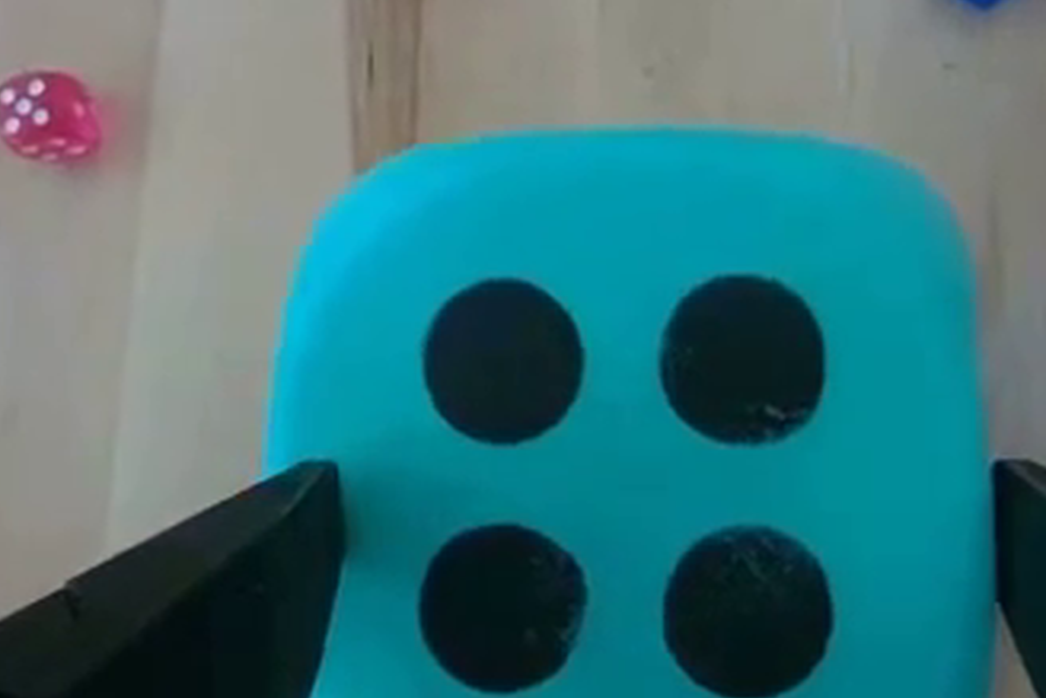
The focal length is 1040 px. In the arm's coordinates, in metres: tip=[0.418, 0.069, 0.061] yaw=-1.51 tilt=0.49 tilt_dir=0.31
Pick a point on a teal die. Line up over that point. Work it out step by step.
Teal die: pixel (626, 530)
Where the gripper would land: (671, 498)
Error right in the picture ≈ -0.004 m
Error up in the picture ≈ -0.003 m
Picture right, in the arm's axes = (cos(yaw), sin(yaw)) = (cos(-1.51), sin(-1.51)) = (0.061, -0.998)
Picture up, in the arm's axes = (-sin(yaw), cos(yaw)) = (0.998, 0.061)
Move = error right · picture right + error up · picture up = -0.004 · (0.061, -0.998) + (-0.003) · (0.998, 0.061) = (-0.003, 0.004) m
New position = tip + move = (0.418, 0.069) + (-0.003, 0.004) = (0.415, 0.073) m
Distance to move = √((-0.003)² + 0.004²) = 0.005 m
Lined up before moving (within 0.02 m)? 0.005 < 0.02, so yes
